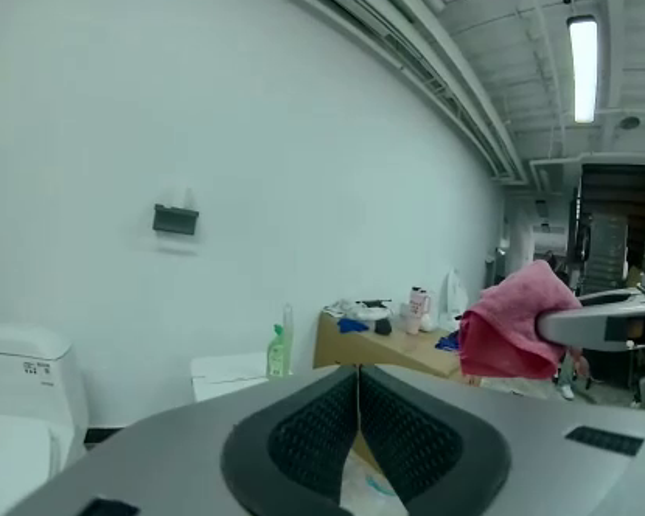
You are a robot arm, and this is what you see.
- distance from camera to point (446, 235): 194.7 centimetres
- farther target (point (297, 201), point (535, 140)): point (535, 140)
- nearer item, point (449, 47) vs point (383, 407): point (383, 407)
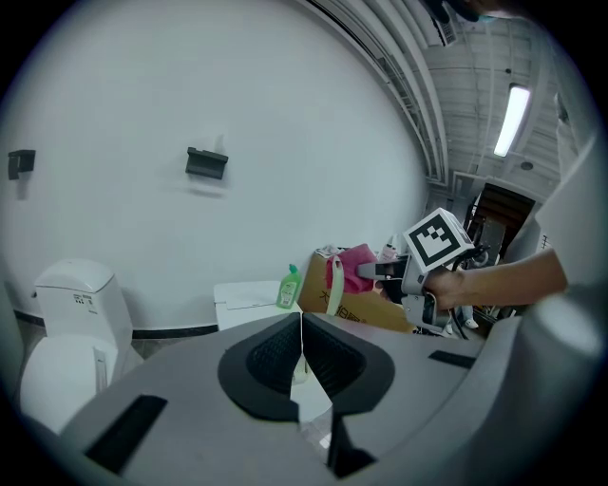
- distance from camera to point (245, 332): 7.5 centimetres
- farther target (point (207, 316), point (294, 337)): point (207, 316)
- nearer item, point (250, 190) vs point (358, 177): point (250, 190)
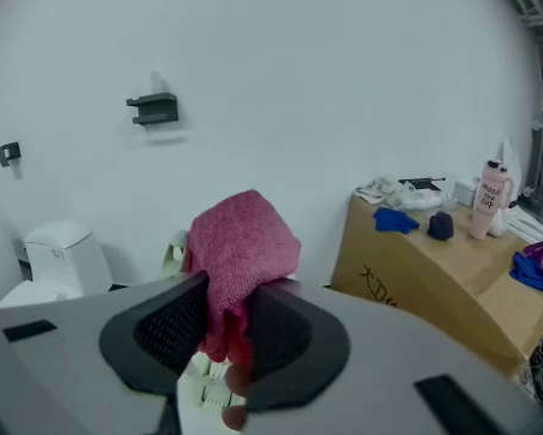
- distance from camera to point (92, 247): 53.4 centimetres
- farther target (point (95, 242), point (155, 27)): point (95, 242)
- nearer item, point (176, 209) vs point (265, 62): point (265, 62)
